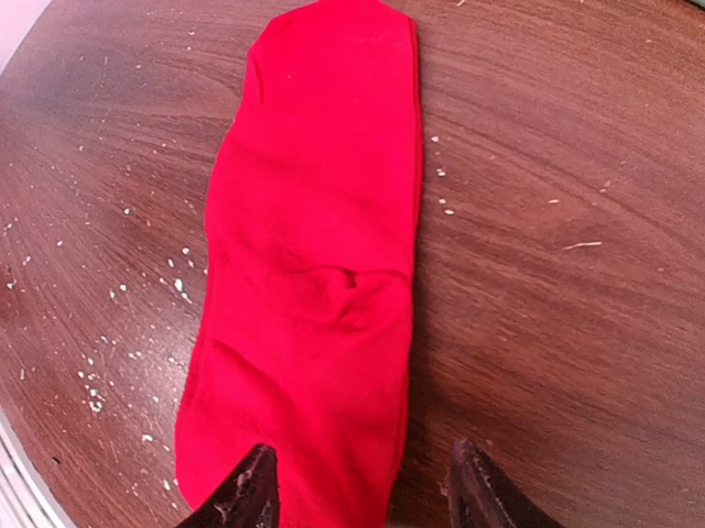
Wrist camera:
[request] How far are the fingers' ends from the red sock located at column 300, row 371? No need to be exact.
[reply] 4 centimeters
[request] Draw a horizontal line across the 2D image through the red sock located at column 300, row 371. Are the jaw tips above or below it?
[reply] below
